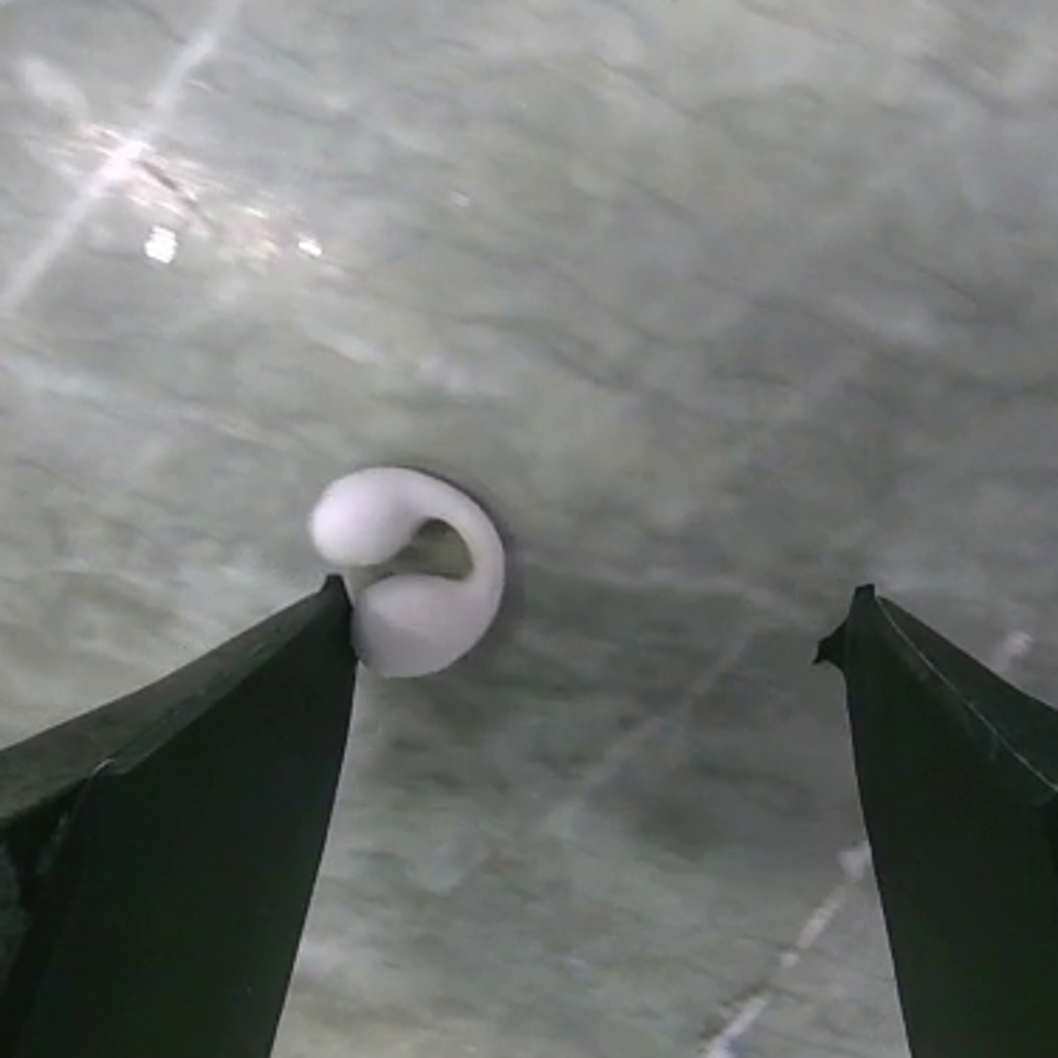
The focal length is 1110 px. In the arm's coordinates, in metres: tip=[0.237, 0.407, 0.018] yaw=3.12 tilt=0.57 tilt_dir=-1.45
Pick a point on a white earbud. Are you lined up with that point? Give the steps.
White earbud: pixel (418, 624)
Where the gripper would land: (600, 608)
Error right in the image: about -0.024 m
Error up in the image: about -0.002 m
Image right, in the arm's axes = (cos(yaw), sin(yaw)) = (cos(3.12), sin(3.12)) = (-1.000, 0.022)
Image up, in the arm's axes = (-sin(yaw), cos(yaw)) = (-0.022, -1.000)
Move = error right * image right + error up * image up = -0.024 * (-1.000, 0.022) + (-0.002) * (-0.022, -1.000) = (0.024, 0.001) m
Goal = tip + move = (0.237, 0.407) + (0.024, 0.001) = (0.261, 0.408) m
Length of the move = sqrt(0.024^2 + 0.001^2) = 0.024 m
Lined up (within 0.02 m)? 0.024 >= 0.02, so no
